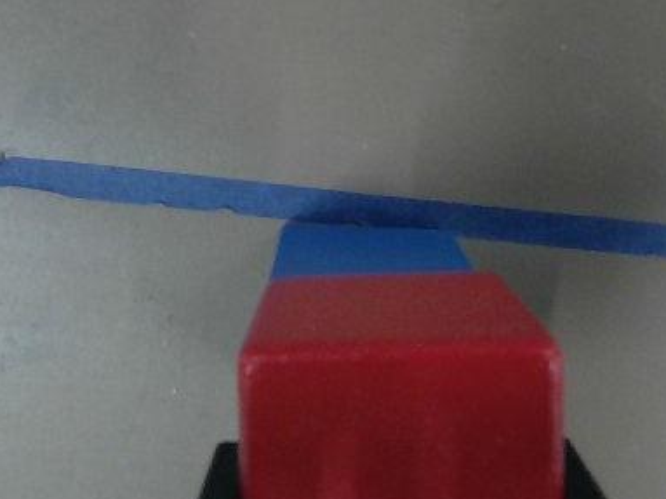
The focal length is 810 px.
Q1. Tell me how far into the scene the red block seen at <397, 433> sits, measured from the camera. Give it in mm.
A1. 135 mm.

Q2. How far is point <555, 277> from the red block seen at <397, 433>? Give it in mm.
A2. 113 mm.

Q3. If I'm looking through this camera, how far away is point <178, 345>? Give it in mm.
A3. 236 mm.

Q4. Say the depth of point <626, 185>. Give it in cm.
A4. 22.5 cm.

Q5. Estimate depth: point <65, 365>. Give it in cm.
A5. 23.8 cm.

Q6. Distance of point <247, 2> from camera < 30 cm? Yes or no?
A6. Yes.

